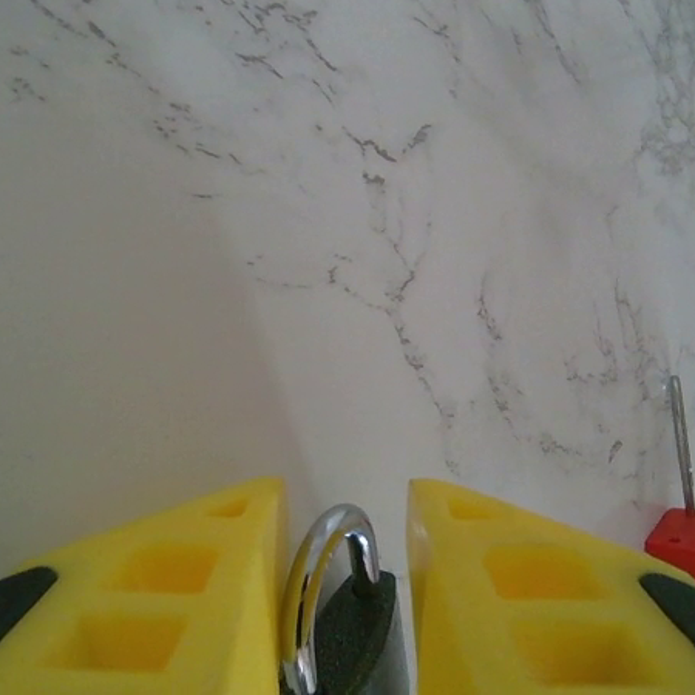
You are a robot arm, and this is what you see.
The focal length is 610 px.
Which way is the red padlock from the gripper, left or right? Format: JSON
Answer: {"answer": "right"}
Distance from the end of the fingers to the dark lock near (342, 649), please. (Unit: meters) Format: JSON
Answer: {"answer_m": 0.023}
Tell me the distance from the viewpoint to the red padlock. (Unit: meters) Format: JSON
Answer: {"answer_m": 0.244}
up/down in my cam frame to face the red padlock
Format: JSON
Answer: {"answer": "down"}
